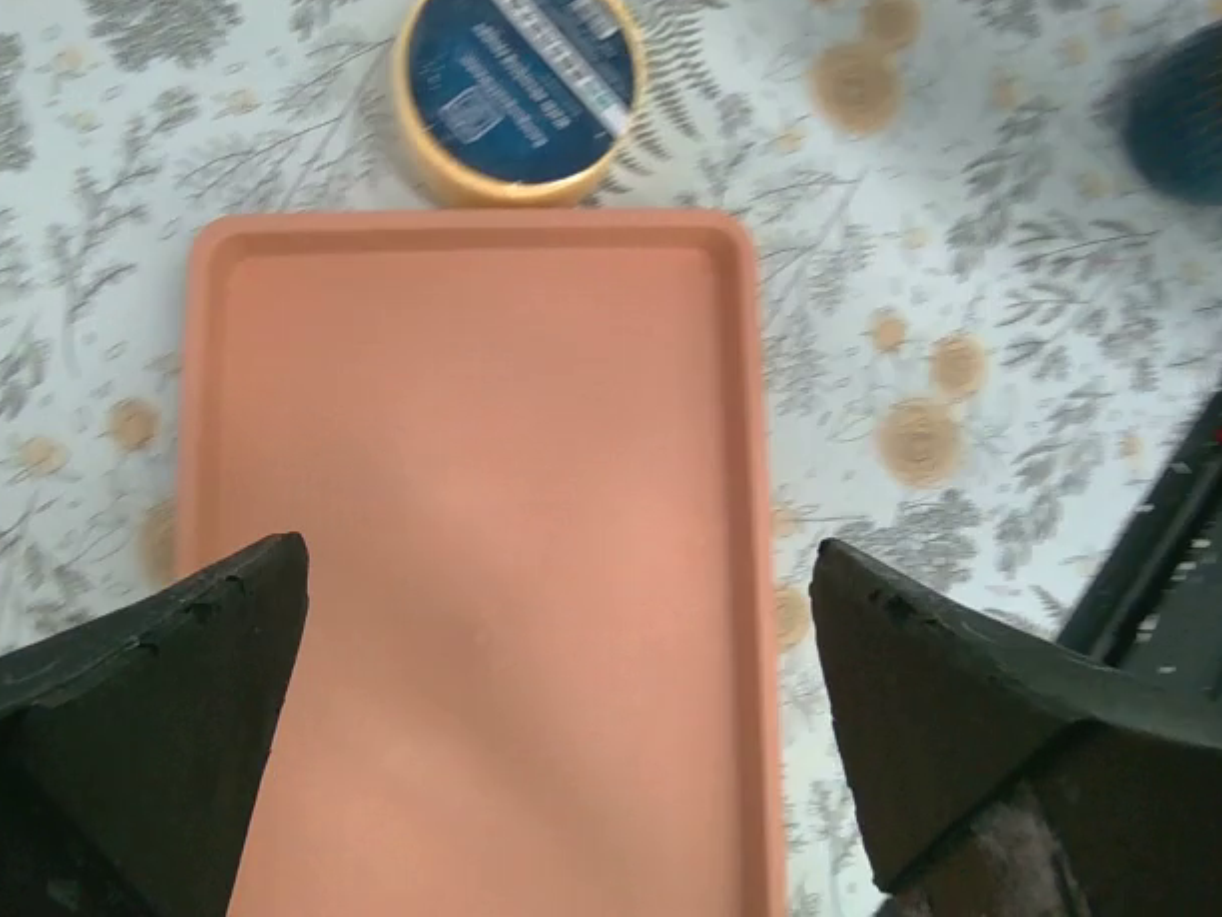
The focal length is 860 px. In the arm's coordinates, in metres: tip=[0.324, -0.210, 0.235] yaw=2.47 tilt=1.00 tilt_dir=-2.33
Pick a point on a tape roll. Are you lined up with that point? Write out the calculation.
Tape roll: at (516, 56)
Spot straight below the gripper: (489, 550)
Error right in the image ≈ 0.006 m
Error up in the image ≈ 0.199 m
Image right, in the arm's axes = (cos(yaw), sin(yaw)) = (cos(2.47), sin(2.47)) = (-0.783, 0.622)
Image up, in the arm's axes = (-sin(yaw), cos(yaw)) = (-0.622, -0.783)
Move = error right · image right + error up · image up = 0.006 · (-0.783, 0.622) + 0.199 · (-0.622, -0.783) = (-0.128, -0.152) m
New position = tip + move = (0.324, -0.210) + (-0.128, -0.152) = (0.196, -0.362) m
Length of the move = √((-0.128)² + (-0.152)²) = 0.199 m
Lined up (within 0.02 m)? 0.199 ≥ 0.02, so no
